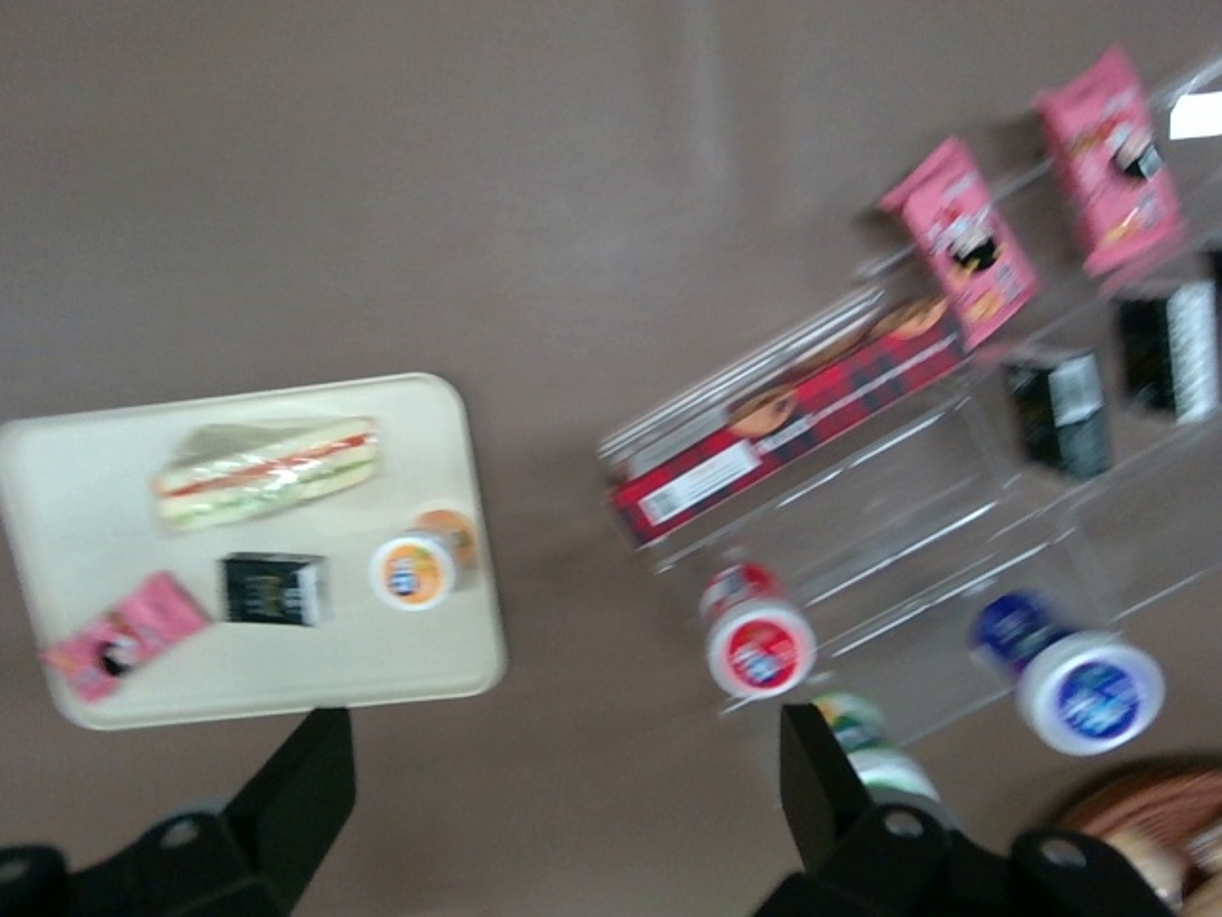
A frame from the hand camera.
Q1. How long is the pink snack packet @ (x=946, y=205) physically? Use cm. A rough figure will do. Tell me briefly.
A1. I'd put the pink snack packet @ (x=946, y=205) at 11 centimetres.

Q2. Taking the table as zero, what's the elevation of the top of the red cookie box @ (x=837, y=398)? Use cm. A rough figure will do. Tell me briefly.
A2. Its top is 11 centimetres up.

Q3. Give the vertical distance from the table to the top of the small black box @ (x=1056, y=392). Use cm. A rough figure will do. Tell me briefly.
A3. It reaches 15 centimetres.

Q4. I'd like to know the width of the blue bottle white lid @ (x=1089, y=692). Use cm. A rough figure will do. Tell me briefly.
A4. Something like 6 centimetres.

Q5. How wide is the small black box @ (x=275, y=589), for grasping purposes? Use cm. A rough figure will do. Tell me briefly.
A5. That'd be about 7 centimetres.

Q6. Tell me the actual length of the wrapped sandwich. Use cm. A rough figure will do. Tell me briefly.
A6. Best guess, 15 centimetres.

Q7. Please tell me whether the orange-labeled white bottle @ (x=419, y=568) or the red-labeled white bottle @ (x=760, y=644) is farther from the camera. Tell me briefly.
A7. Looks like the orange-labeled white bottle.

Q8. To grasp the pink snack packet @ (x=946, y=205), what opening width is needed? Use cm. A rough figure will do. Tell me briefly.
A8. It measures about 5 centimetres.

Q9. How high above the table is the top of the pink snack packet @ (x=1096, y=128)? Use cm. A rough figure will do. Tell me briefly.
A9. Its top is 7 centimetres up.

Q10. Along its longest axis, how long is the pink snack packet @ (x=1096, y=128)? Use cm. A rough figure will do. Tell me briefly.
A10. Roughly 12 centimetres at its longest.

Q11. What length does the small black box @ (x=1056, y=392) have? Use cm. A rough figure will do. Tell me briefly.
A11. Approximately 7 centimetres.

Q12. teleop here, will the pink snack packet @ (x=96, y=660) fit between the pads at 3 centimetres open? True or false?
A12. False

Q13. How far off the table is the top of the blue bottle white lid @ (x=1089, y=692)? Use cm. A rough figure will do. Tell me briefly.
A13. It reaches 23 centimetres.

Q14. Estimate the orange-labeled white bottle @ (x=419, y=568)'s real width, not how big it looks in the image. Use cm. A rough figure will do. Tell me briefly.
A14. Probably around 5 centimetres.

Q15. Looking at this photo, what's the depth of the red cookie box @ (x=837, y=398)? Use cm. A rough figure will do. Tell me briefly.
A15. The red cookie box @ (x=837, y=398) sits about 45 centimetres away.

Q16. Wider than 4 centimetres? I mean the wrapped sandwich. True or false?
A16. True

